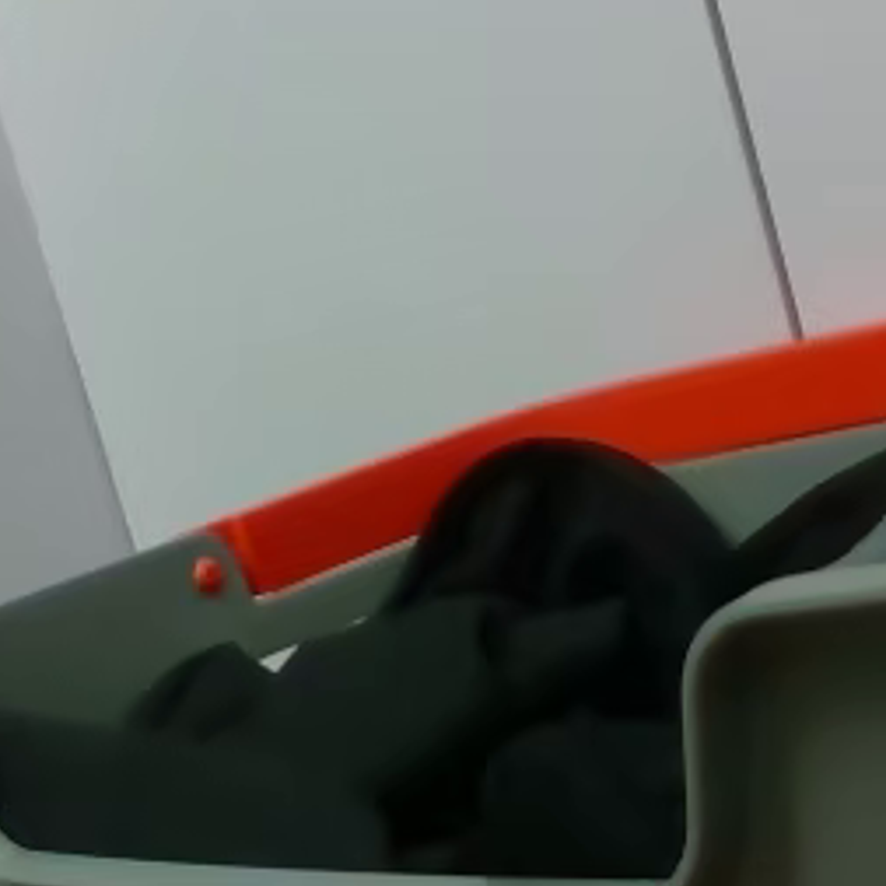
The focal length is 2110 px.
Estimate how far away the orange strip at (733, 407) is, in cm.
55.8
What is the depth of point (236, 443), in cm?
74.6
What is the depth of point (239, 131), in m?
0.694
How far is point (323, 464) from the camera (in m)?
0.713
